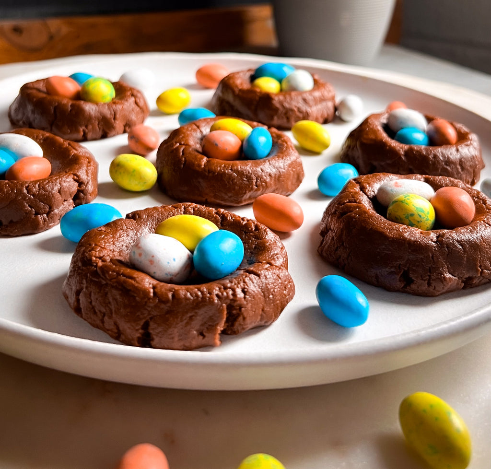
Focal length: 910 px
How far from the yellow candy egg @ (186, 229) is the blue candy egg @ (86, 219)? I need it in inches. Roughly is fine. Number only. 2
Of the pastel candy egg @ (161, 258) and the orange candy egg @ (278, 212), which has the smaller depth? pastel candy egg
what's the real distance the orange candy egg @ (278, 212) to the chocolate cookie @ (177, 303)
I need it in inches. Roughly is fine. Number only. 3
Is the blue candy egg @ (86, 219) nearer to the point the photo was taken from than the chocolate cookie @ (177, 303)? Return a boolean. False
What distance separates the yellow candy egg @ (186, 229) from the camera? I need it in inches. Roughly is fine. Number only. 11
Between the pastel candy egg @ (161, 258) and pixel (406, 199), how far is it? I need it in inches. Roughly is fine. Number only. 3
